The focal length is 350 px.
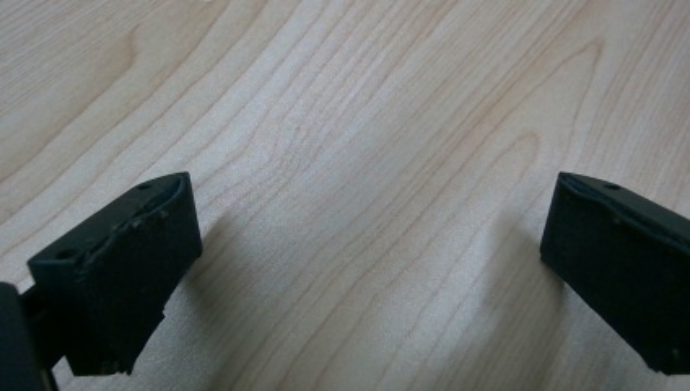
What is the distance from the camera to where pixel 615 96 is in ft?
0.39

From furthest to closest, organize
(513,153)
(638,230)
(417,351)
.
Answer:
(513,153)
(417,351)
(638,230)

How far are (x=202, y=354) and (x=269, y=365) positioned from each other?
1.8 cm

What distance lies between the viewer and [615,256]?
0.221 ft

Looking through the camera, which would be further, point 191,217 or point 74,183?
point 74,183

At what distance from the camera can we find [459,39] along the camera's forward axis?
4.99 inches

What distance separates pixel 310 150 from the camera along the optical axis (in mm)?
111

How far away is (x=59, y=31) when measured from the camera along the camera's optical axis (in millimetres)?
127

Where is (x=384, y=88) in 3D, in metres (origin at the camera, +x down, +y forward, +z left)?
(-0.036, 0.119, -0.013)

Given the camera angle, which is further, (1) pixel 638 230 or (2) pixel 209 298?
(2) pixel 209 298

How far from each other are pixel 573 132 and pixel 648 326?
7.0cm

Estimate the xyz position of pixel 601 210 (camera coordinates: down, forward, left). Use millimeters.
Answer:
(3, 69, -51)

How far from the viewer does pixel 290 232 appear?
10.2 centimetres

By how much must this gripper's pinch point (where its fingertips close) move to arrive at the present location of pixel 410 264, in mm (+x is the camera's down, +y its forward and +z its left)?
(17, -13, -9)

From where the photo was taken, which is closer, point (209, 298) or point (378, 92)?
point (209, 298)

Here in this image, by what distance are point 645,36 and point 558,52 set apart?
0.03 m

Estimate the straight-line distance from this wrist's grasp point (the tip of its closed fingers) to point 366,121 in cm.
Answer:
2.7

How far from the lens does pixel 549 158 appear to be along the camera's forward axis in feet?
0.36

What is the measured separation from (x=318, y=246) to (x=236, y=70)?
0.07m

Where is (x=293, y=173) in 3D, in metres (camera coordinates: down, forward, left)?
(-0.007, 0.109, 0.016)

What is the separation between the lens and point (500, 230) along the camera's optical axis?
0.10m

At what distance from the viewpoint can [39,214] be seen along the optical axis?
0.10 m

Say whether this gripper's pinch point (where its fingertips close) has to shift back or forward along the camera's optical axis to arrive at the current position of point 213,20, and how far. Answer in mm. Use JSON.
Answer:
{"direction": "forward", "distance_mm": 18}

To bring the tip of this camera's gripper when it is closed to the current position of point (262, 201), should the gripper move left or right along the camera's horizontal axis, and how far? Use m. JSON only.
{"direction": "left", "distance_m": 0.034}

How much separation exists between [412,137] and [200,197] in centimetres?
6.8

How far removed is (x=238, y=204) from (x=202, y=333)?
0.04 metres

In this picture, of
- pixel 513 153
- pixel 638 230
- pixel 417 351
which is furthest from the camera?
pixel 513 153
